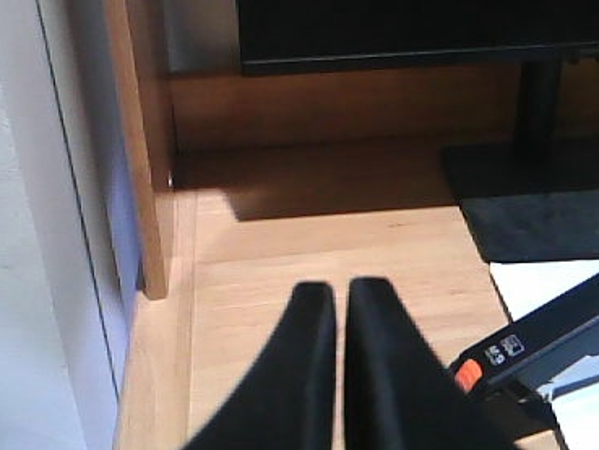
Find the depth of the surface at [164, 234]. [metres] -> Around 0.637 m.
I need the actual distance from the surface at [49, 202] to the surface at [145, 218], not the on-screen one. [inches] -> approx 3.1 in
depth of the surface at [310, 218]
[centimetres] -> Maybe 70.9 cm.
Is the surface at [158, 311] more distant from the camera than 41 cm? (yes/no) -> yes
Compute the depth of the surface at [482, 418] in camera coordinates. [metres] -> Roughly 0.082 m from the viewpoint.
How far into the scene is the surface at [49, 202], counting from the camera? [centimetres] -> It's about 60.8 cm away.
